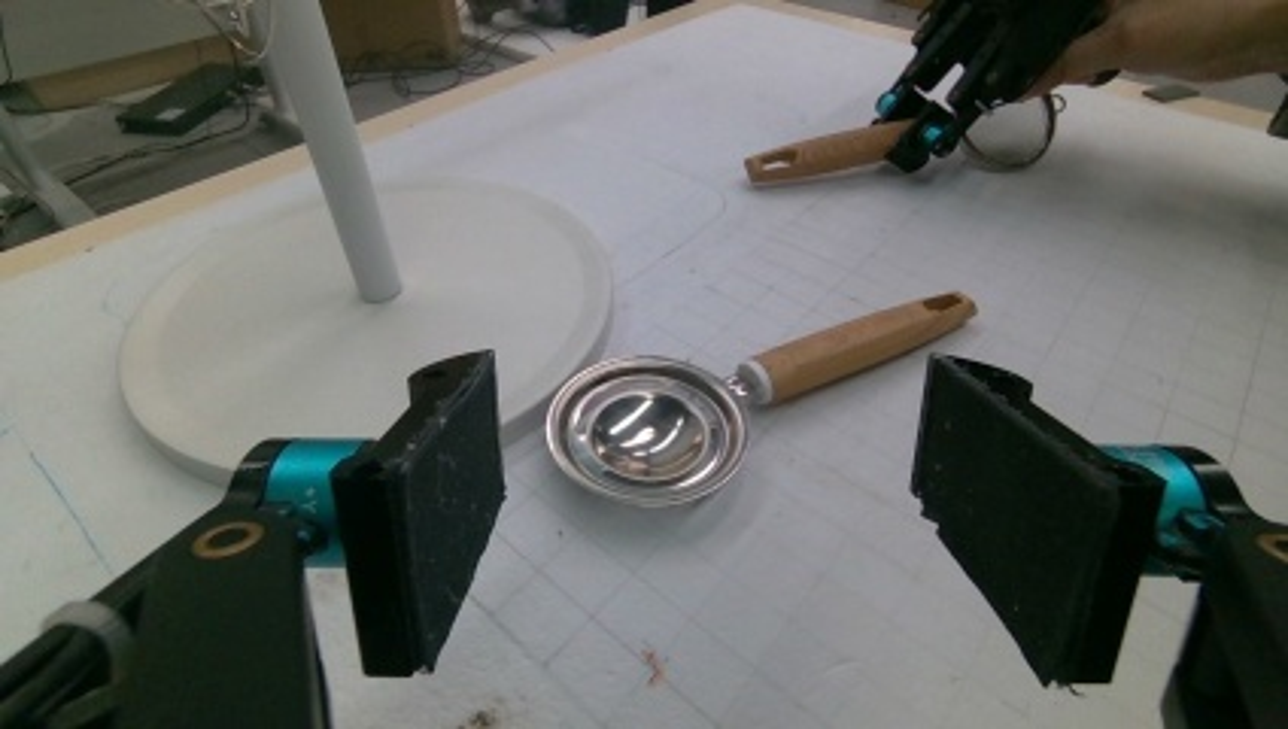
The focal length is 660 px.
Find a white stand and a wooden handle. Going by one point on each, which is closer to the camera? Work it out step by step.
White stand: pixel (265, 356), depth: about 26.9 cm
Wooden handle: pixel (855, 147), depth: about 38.7 cm
Comparison: 26.9 < 38.7
Closer to the camera: white stand
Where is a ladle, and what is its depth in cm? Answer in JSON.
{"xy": [645, 417], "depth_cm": 24.5}
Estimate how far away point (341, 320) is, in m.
0.28
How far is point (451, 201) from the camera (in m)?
0.36
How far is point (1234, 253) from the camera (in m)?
0.35
